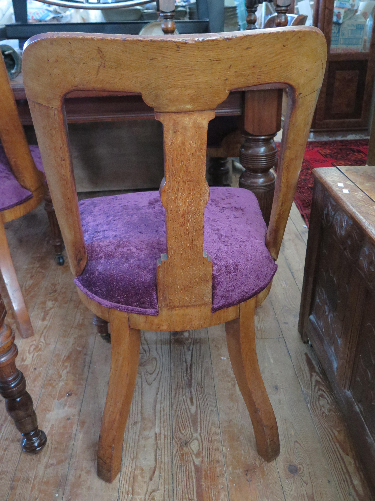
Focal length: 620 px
**Question:** For this image, determine the depth of the chair splat seen at (185, 211). Round it.
**Answer:** 110 centimetres

**Question:** Determine the physical width of the chair back rest seen at (182, 119). Round it.
**Answer:** 46 centimetres

**Question:** Find the depth of the purple upholstered seat cushion seen at (145, 241). Round it.
**Answer:** 128 centimetres

**Question:** How much does the chair splat seen at (185, 211) measure along its longest side? Round it.
**Answer:** 34 centimetres

**Question:** i need the depth for the chair back rest seen at (182, 119)
Round it.
**Answer:** 102 centimetres

